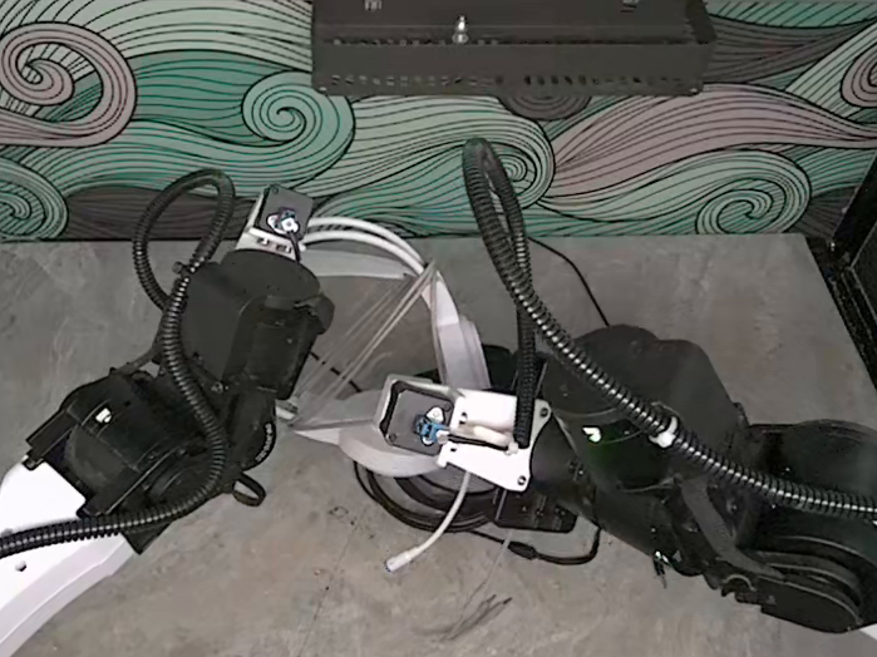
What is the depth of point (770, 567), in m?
0.388
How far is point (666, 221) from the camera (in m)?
1.276
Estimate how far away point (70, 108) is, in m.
1.127
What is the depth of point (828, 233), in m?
1.290
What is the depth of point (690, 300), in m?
1.199
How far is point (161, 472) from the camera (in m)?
0.462
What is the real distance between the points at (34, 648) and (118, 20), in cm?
68.0
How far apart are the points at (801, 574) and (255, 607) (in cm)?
63.7
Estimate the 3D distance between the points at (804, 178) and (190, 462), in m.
1.052
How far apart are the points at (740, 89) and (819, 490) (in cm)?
85.0
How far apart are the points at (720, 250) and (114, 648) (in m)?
0.918
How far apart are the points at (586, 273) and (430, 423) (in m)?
0.797
